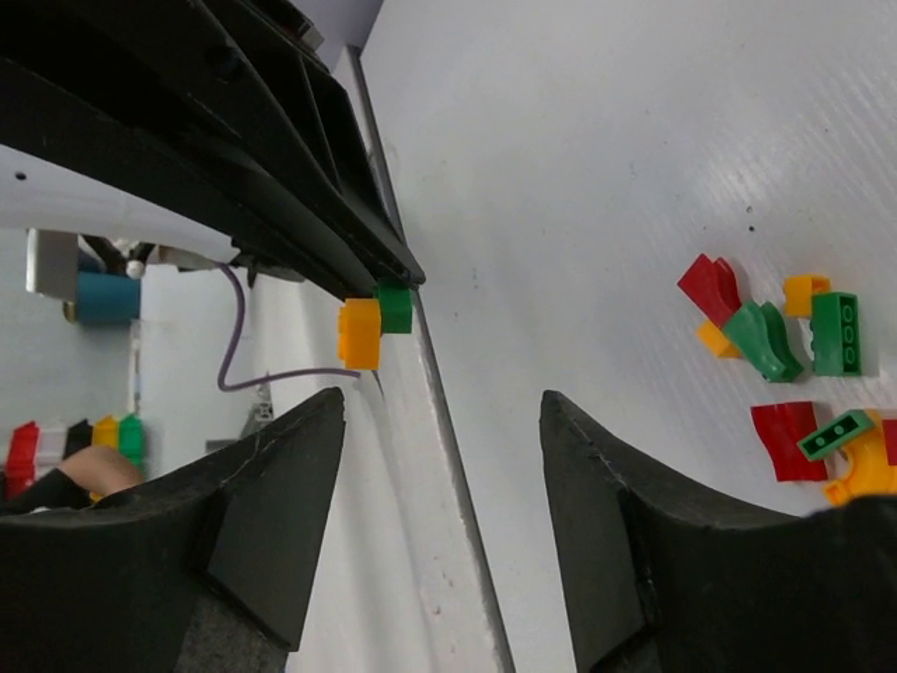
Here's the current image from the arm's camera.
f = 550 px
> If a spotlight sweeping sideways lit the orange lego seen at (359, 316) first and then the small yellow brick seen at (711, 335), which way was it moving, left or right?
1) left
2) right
2
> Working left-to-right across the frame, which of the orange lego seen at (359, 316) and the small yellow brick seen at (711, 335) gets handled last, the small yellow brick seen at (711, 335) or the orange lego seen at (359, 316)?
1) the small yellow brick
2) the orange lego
1
